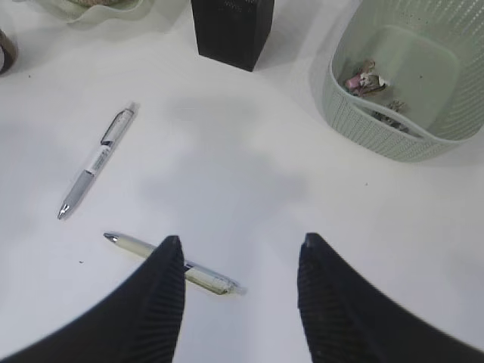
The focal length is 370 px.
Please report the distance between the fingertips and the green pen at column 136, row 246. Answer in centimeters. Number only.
27.2
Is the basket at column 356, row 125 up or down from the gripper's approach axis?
down
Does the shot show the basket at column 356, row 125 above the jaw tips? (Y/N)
Y
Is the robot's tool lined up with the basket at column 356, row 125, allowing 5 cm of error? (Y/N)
N
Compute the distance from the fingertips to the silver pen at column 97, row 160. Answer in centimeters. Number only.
31.7
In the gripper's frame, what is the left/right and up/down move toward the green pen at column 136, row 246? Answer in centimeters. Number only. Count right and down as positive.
-9.8, 15.0
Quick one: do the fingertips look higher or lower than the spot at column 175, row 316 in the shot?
higher
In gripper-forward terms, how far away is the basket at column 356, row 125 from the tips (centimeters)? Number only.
25.1
